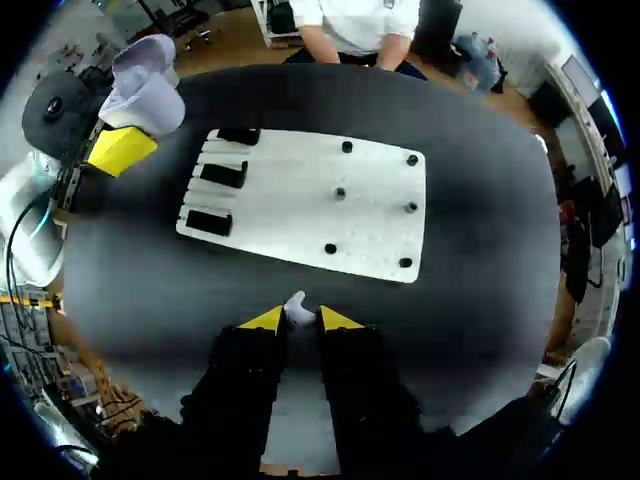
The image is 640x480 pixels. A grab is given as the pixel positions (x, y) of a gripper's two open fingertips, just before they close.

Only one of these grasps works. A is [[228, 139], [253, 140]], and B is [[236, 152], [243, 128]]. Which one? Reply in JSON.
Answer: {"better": "B", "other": "too_narrow"}

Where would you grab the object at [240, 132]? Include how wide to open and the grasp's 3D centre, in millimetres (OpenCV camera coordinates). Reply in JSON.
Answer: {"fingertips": [[211, 145], [273, 132]], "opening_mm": 88, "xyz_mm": [-87, -123, 246]}

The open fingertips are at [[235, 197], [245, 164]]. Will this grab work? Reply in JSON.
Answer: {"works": false, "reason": "slips"}

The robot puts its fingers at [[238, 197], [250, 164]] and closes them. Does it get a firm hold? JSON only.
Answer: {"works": false, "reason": "slips"}

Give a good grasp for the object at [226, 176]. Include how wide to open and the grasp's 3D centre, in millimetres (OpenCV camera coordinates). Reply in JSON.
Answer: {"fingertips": [[220, 194], [231, 162]], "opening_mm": 43, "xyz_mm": [-100, -67, 237]}

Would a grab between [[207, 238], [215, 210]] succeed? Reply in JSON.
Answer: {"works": true}

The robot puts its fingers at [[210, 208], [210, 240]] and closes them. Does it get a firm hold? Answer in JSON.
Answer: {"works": true}

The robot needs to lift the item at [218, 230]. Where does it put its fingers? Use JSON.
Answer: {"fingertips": [[209, 243], [216, 207]]}

